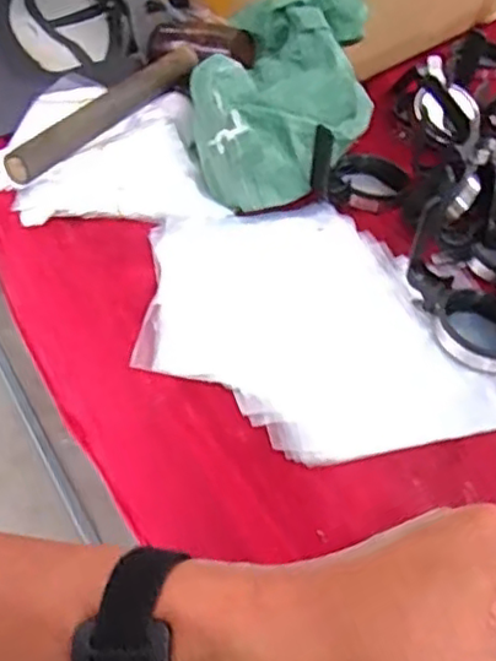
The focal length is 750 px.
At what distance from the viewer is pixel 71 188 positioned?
0.627m

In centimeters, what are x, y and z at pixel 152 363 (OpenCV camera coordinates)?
(-6.4, 2.2, 51.7)

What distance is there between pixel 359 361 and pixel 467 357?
0.082 m

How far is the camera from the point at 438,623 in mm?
236

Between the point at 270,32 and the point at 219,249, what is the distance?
0.244 m

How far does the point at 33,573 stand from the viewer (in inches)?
11.17

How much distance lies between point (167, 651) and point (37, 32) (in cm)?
68.1

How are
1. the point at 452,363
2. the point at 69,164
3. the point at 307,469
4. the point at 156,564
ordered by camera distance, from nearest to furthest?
the point at 156,564 → the point at 307,469 → the point at 452,363 → the point at 69,164

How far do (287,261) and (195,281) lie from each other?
0.077 m

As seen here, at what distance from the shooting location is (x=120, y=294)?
22.56 inches

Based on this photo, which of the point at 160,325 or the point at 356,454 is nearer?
the point at 356,454

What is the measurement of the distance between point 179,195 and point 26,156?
12.6 centimetres

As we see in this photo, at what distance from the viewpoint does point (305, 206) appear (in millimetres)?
653

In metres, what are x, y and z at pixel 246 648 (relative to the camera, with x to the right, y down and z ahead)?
(0.000, 0.099, 0.243)

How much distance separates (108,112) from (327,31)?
206 millimetres

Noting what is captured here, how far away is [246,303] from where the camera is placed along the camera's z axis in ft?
1.843

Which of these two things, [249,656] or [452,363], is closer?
[249,656]

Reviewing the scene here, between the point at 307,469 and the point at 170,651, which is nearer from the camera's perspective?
the point at 170,651

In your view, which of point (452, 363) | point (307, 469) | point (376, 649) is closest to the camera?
point (376, 649)

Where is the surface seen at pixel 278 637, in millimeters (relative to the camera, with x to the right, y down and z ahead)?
(10, 96, 243)

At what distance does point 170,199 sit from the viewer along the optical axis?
2.076ft

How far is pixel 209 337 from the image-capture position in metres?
0.538

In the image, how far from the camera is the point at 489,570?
0.256 meters
